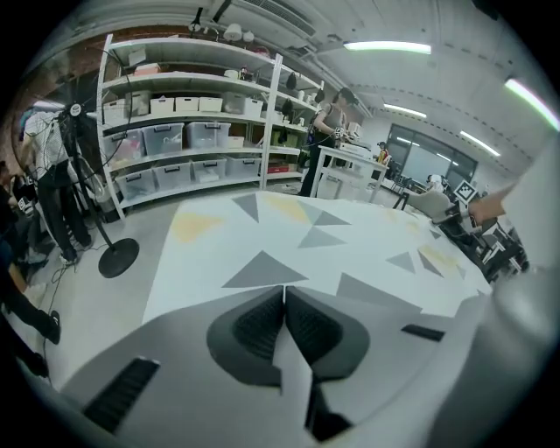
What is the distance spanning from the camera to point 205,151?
1269mm

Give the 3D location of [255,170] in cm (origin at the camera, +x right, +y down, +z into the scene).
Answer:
(-40.4, -77.0, 184.3)

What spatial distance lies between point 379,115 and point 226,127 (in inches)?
212.15

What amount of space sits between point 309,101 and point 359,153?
5.229 feet

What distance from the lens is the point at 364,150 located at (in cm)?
102.6

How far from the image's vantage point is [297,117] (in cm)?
220.1

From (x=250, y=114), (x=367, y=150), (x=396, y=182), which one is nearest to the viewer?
(x=367, y=150)

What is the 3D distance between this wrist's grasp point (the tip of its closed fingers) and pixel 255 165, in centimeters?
192.2

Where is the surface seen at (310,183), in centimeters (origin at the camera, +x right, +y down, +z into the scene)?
(34.3, -50.4, 163.9)

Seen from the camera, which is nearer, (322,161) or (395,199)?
(322,161)

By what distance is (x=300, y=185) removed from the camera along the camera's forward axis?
2.455 m

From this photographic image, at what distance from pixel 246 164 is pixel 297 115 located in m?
1.626

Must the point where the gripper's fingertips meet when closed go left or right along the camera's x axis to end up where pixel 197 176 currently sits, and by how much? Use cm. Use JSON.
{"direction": "left", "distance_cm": 104.4}

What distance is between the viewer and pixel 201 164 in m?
1.323

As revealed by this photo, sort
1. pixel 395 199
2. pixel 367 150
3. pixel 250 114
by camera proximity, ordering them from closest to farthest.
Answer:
pixel 367 150 → pixel 250 114 → pixel 395 199

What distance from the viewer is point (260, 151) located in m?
1.733

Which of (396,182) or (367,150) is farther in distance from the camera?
(396,182)

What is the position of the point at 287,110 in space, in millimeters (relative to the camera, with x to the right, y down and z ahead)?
(57, -1609, 1565)

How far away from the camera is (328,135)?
4.024 ft

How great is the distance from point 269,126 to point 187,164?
115.7 centimetres

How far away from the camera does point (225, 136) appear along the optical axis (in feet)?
4.240

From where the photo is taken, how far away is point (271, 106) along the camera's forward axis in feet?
4.673

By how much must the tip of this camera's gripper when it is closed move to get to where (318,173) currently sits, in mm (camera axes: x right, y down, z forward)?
(357, -569, 1213)

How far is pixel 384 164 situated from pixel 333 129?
2.205 feet

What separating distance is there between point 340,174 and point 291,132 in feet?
4.817

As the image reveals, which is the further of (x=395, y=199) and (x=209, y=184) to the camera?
(x=395, y=199)
